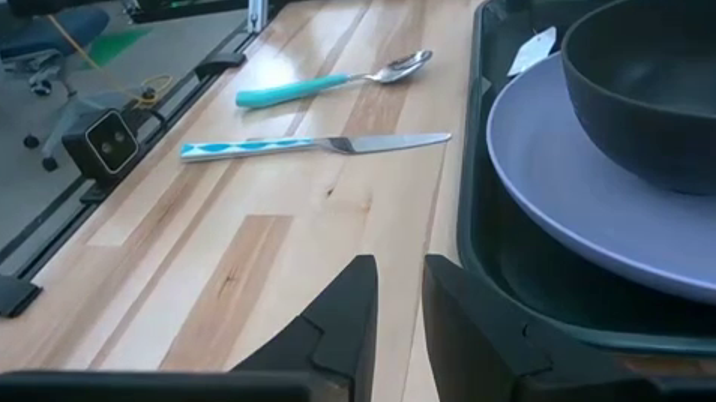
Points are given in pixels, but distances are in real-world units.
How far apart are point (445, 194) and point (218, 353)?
0.172 m

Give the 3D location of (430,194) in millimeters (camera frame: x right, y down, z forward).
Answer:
(49, -5, 331)

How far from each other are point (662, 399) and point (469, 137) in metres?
0.320

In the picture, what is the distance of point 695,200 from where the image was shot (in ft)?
0.893

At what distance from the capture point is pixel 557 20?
0.496 meters

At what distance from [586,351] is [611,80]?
28.1cm

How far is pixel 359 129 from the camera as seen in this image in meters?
0.415

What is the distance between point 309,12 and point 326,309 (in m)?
0.680

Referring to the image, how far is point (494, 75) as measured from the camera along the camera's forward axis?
424 mm

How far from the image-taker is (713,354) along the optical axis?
0.195 m

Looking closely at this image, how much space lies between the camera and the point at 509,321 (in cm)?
7.3

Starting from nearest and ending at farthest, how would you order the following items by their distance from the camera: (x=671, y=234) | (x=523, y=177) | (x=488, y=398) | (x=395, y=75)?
(x=488, y=398) → (x=671, y=234) → (x=523, y=177) → (x=395, y=75)

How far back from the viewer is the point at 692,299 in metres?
0.203

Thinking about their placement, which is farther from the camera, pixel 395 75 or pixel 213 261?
pixel 395 75

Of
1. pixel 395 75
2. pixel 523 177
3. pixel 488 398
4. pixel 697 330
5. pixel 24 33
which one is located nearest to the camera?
pixel 488 398

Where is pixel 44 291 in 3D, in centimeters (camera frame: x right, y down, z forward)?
(-21.4, 6.2, 33.0)

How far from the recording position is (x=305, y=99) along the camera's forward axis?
0.478m

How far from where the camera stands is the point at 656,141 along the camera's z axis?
0.220 meters

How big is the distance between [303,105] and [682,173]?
327 mm

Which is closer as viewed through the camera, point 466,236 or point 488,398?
point 488,398

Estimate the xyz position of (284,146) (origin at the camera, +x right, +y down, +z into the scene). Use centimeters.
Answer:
(-6.1, -4.6, 40.6)

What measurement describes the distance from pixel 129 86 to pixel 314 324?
332.0 cm

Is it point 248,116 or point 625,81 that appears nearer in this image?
point 625,81
